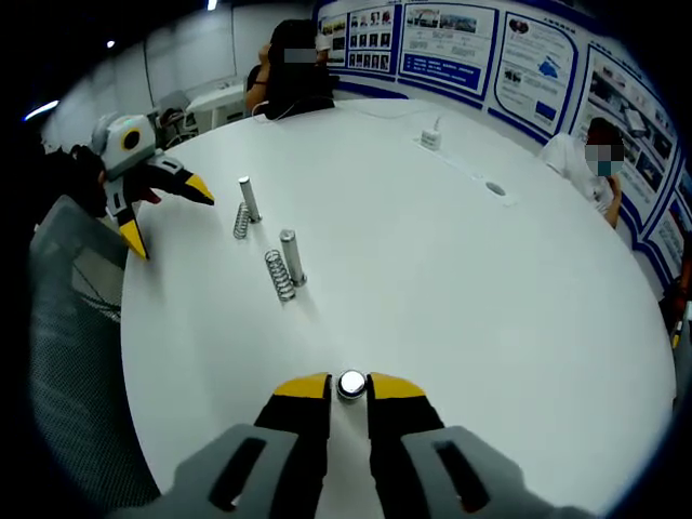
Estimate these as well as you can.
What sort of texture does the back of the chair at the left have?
A fine mesh
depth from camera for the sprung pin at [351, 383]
11.8 cm
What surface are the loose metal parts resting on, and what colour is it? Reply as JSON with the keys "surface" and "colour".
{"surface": "table", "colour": "white"}
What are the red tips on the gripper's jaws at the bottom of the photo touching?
The tips are yellow, and they're around a shiny metal pin.
